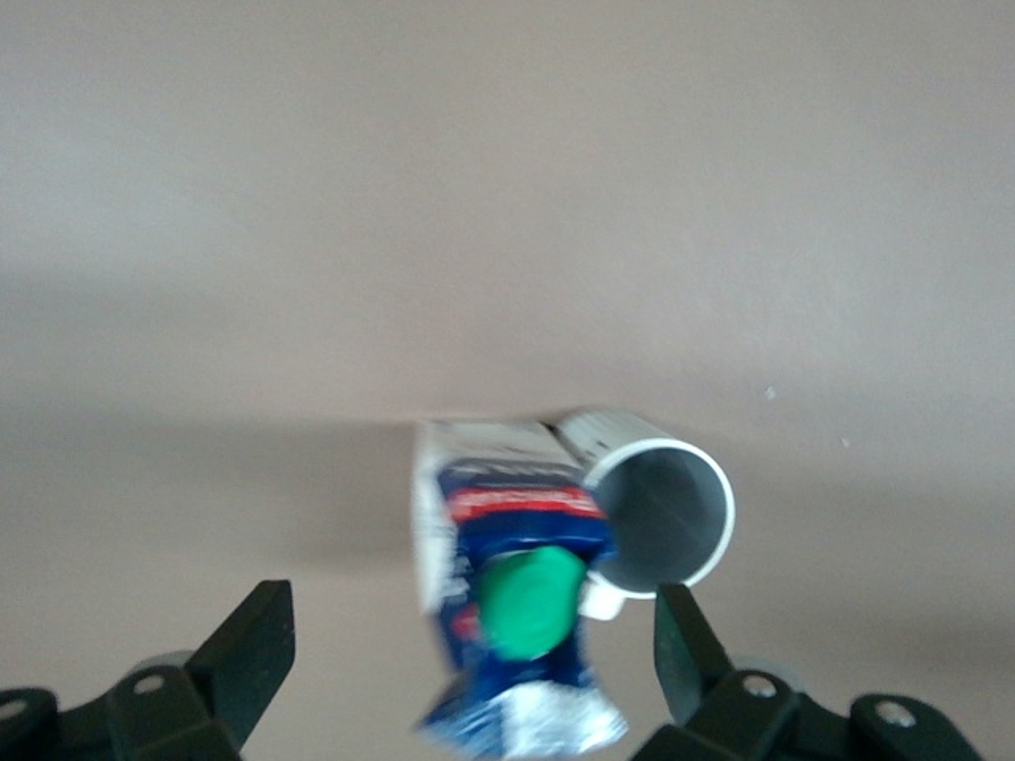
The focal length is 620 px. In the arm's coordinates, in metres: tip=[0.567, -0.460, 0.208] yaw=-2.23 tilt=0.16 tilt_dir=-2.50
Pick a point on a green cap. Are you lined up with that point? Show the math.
Green cap: at (530, 587)
Spot straight below the gripper: (458, 530)
Error right in the picture: about 0.024 m
Error up in the picture: about -0.018 m
Picture right, in the arm's axes = (cos(yaw), sin(yaw)) = (cos(-2.23), sin(-2.23)) = (-0.612, -0.790)
Picture up, in the arm's axes = (-sin(yaw), cos(yaw)) = (0.790, -0.612)
Move = error right * picture right + error up * picture up = 0.024 * (-0.612, -0.790) + (-0.018) * (0.790, -0.612) = (-0.029, -0.008) m
Goal = tip + move = (0.567, -0.460) + (-0.029, -0.008) = (0.538, -0.468) m
Distance to move = sqrt((-0.029)^2 + (-0.008)^2) = 0.030 m
Lined up (within 0.02 m)? 0.030 >= 0.02, so no
